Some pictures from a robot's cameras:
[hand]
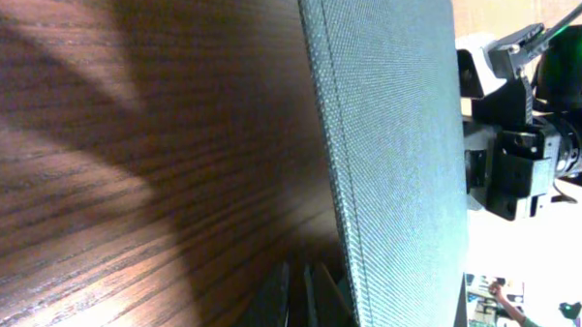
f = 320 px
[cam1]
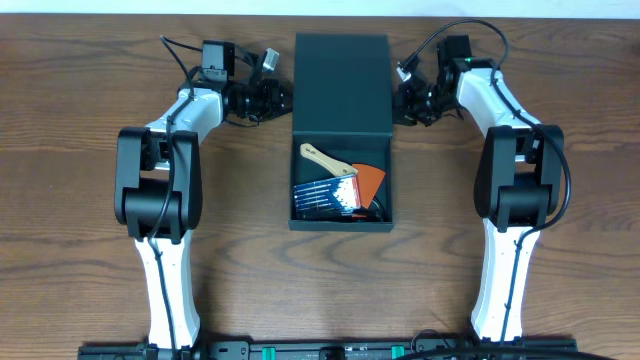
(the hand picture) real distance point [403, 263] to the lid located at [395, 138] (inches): 1.9
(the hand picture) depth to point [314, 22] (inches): 3.4
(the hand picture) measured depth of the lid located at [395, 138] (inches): 4.6
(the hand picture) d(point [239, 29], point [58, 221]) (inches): 4.6
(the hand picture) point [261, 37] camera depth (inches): 7.0
